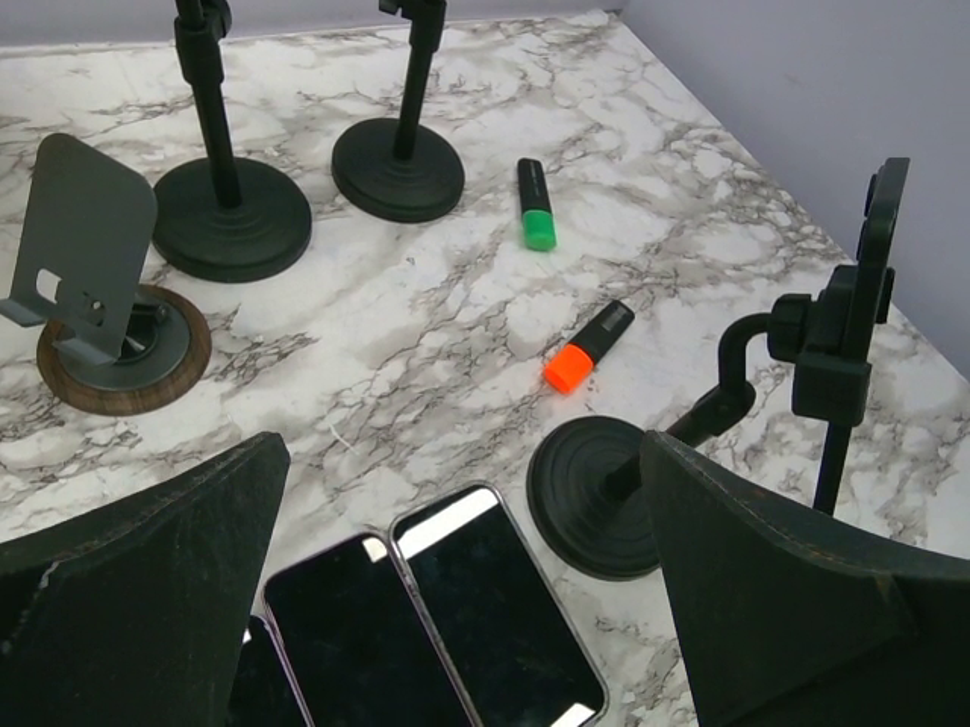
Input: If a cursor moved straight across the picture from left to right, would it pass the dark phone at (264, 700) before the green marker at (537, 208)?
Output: yes
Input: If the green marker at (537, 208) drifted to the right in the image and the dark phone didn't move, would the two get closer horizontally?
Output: no
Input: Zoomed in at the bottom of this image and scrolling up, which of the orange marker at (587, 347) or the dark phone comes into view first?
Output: the dark phone
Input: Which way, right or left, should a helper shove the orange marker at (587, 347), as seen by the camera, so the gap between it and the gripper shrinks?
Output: left
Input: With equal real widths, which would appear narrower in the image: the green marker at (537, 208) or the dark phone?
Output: the green marker
